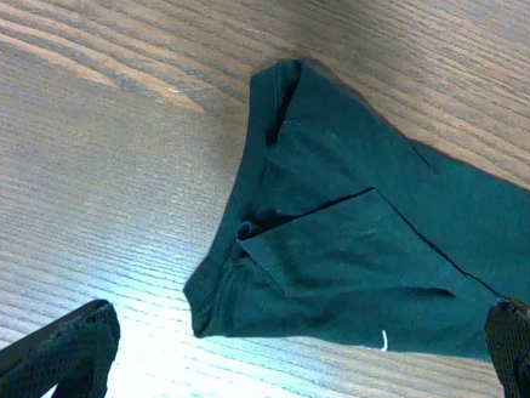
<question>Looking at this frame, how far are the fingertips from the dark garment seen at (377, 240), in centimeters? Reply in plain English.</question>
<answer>Measured at the fingertips, my distance to the dark garment seen at (377, 240) is 20.6 cm.</answer>
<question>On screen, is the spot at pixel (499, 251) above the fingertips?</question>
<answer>Yes.</answer>
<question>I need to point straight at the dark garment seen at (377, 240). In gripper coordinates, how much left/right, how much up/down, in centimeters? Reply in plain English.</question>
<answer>To center the dark garment seen at (377, 240) on the tool axis, the gripper moves 5.5 cm right and 9.7 cm down.</answer>
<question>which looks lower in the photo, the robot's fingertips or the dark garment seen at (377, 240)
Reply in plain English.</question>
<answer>The robot's fingertips are lower in the photo.</answer>
